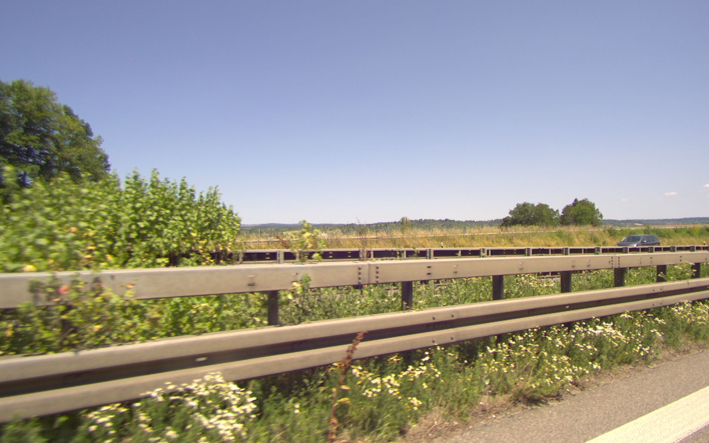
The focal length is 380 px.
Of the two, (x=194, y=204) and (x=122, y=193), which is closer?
(x=122, y=193)

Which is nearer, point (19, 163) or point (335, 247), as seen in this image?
point (335, 247)

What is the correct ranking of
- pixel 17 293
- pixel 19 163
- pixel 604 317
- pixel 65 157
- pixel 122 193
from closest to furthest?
1. pixel 17 293
2. pixel 122 193
3. pixel 604 317
4. pixel 19 163
5. pixel 65 157

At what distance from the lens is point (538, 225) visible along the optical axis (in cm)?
4381

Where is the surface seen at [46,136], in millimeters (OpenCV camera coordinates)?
(-50083, -13203, 62862)

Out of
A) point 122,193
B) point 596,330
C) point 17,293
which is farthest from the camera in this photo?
point 122,193

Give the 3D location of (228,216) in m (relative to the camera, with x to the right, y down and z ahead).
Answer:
(-1.51, -0.06, 4.61)

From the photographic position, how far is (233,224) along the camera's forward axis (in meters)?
4.66

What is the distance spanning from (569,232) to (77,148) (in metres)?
79.7

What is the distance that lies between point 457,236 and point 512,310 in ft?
107

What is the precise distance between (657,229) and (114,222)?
6902 cm

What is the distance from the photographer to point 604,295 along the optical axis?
4890mm

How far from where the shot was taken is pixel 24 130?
59143mm

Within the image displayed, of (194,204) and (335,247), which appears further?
(335,247)

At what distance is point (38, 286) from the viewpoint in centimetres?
214

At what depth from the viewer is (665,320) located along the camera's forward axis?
5.06 meters

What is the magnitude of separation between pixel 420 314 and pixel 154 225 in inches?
122

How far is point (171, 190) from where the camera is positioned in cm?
439

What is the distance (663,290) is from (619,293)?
124 centimetres

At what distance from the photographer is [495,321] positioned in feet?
12.2

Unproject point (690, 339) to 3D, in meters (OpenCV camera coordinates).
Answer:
(4.41, 1.49, 4.91)

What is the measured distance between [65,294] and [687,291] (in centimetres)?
793

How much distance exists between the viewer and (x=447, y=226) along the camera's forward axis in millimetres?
36269
